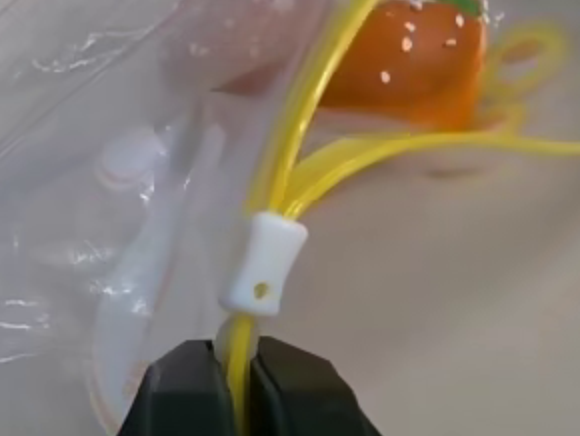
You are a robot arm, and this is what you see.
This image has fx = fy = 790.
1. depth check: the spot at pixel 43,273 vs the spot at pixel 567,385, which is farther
The spot at pixel 43,273.
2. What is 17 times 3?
17 times 3 is 51.
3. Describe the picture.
Dark gripper jaws hold a yellow cord with a white piece on it, next to clear plastic and an orange object with pale spots.
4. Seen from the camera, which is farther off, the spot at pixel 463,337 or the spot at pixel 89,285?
The spot at pixel 89,285.
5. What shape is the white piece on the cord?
Roughly cylindrical, slightly flared ends
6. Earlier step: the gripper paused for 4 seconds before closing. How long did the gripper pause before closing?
4 seconds
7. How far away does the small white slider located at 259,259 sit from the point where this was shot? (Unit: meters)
About 0.085 m.
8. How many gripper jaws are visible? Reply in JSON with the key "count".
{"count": 2}
